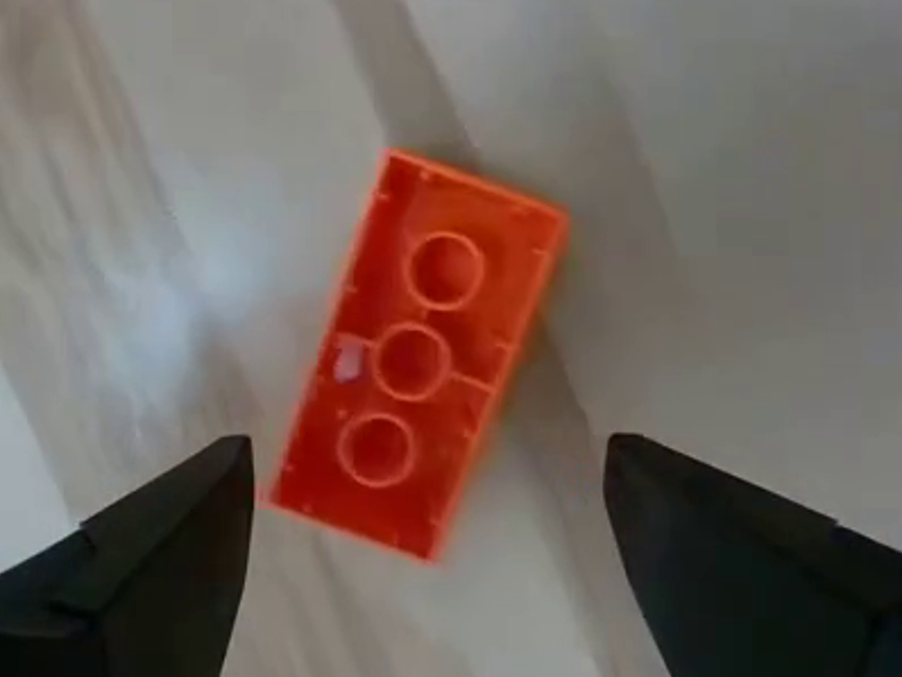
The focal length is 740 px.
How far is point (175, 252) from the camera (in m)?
0.145
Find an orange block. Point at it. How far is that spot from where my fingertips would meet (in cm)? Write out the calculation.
Where the fingertips would meet: pixel (428, 472), depth ≈ 11.0 cm
Orange block: pixel (418, 349), depth ≈ 12.1 cm
Ahead = object depth - fingertip depth = 12.1 - 11.0 = 1.1 cm
Right of the fingertips ≈ -0.1 cm
Down from the fingertips ≈ -1.8 cm
Distance = √(ahead² + right² + down²) = √(1.1² + (-0.1)² + (-1.8)²) = 2.1 cm
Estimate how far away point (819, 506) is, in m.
0.142
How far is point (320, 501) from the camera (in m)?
0.126
